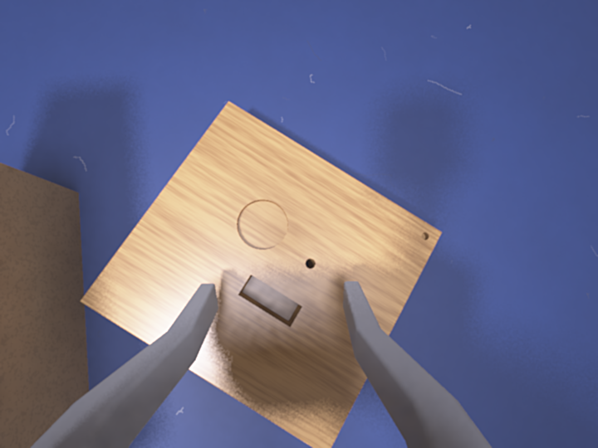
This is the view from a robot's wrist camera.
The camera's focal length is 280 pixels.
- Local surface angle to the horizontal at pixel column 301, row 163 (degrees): 0
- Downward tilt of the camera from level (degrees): 80
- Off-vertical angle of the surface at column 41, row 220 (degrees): 0
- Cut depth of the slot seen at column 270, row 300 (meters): 0.018
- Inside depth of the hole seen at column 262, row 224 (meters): 0.004
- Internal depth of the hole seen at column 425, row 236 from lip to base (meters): 0.004
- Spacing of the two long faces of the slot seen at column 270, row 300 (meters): 0.012
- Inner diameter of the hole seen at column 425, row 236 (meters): 0.004
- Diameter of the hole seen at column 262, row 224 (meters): 0.026
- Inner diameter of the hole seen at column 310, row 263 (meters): 0.005
